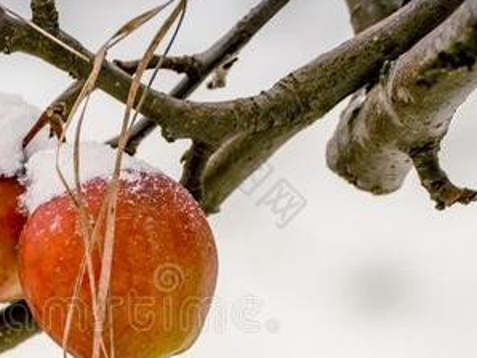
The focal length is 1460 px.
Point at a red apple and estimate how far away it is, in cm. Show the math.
Pixel: (138, 264)
Edges: (29, 162), (189, 346)
Span in the image = sqrt((189 - 29)^2 + (346 - 162)^2) = 244 px
True span: about 8.0 cm
Depth = focal length * true span / span in the image = 1460 * 8.0 / 244 = 47.9 cm
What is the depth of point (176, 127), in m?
0.484
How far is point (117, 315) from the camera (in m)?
0.473
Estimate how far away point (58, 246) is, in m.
0.473
